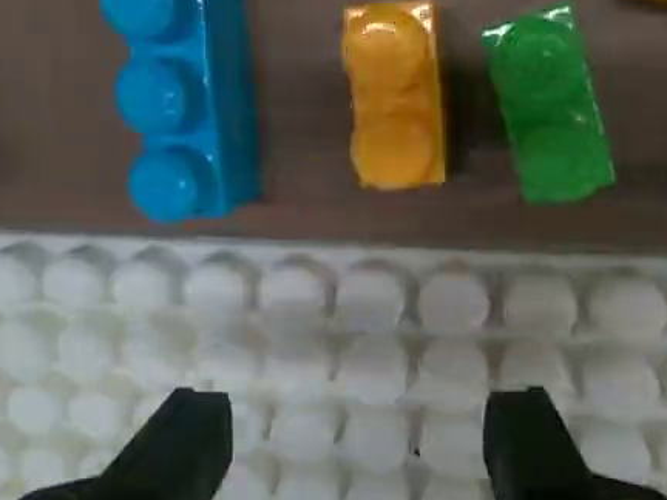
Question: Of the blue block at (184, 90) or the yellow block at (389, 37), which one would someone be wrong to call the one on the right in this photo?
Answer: the blue block

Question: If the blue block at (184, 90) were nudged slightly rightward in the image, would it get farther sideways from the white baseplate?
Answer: no

